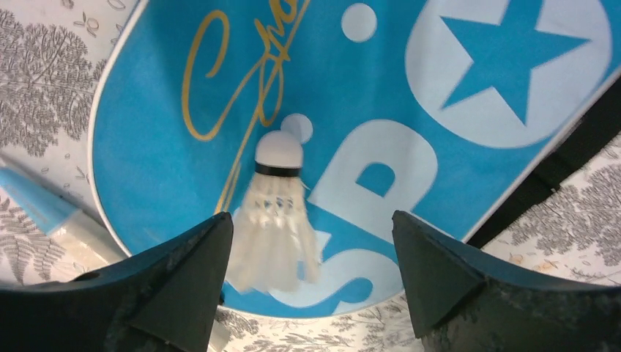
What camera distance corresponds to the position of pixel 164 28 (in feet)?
0.51

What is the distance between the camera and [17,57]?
175mm

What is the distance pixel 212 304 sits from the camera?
0.12 m

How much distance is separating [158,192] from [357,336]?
0.23m

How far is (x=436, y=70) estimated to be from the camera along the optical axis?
0.17 metres

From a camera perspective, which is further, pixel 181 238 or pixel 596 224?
pixel 596 224

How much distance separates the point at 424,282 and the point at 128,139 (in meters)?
0.17

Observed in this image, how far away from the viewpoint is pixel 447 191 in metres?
0.20

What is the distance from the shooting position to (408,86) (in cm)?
17.7

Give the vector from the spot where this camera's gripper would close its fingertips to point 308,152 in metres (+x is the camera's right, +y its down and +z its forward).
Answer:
(-0.002, -0.035, 0.047)

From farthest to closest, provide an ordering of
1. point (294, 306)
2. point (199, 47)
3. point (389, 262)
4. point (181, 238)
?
point (294, 306) > point (389, 262) > point (199, 47) > point (181, 238)

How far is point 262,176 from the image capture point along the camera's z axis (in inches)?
6.96

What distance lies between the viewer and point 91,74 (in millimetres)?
180

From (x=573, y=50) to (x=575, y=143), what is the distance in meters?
0.06

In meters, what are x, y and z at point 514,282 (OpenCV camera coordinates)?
(0.042, 0.022, 0.066)

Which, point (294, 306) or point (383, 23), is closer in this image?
point (383, 23)

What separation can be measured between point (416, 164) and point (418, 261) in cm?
9.5

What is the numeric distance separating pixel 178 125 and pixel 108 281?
0.420 ft

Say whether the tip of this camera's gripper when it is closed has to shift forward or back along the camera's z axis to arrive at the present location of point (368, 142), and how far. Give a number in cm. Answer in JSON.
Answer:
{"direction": "forward", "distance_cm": 4.4}

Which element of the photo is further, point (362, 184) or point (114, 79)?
point (362, 184)

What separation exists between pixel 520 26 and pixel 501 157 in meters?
0.07

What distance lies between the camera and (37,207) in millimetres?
204

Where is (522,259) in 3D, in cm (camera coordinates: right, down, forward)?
(17.5, 6.7, 26.2)

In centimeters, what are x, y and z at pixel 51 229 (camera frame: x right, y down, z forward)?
(-17.4, 3.3, 20.7)

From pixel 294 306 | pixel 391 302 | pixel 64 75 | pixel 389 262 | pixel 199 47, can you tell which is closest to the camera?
pixel 199 47

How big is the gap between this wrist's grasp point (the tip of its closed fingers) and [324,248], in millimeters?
88

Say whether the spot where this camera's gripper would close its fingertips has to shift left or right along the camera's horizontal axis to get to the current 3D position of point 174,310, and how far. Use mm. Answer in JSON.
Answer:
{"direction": "left", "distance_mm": 39}
